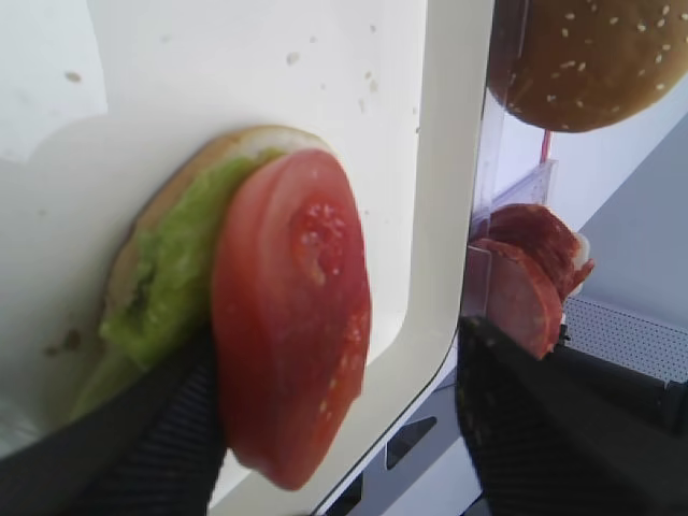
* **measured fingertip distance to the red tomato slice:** 1 in.
